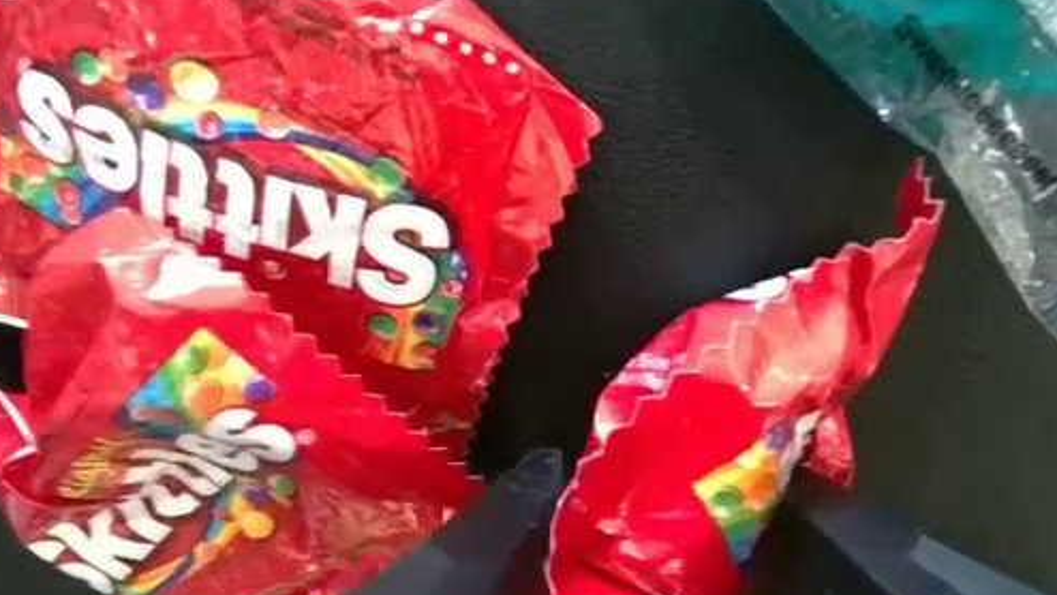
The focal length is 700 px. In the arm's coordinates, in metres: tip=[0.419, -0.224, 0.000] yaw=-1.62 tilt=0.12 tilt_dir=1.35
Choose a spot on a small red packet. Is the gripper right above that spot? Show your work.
Small red packet: at (724, 476)
Spot straight below the gripper: (665, 474)
Gap right in the image ≈ 0.007 m
Gap up in the image ≈ 0.015 m
Image right, in the arm's axes = (cos(yaw), sin(yaw)) = (cos(-1.62), sin(-1.62)) = (-0.049, -0.999)
Image up, in the arm's axes = (-sin(yaw), cos(yaw)) = (0.999, -0.049)
Move = gap right × image right + gap up × image up = 0.007 × (-0.049, -0.999) + 0.015 × (0.999, -0.049) = (0.015, -0.008) m
Goal = tip + move = (0.419, -0.224) + (0.015, -0.008) = (0.434, -0.232) m
Length of the move = √(0.015² + (-0.008)²) = 0.017 m
Lined up (within 0.02 m)? 0.017 < 0.02, so yes
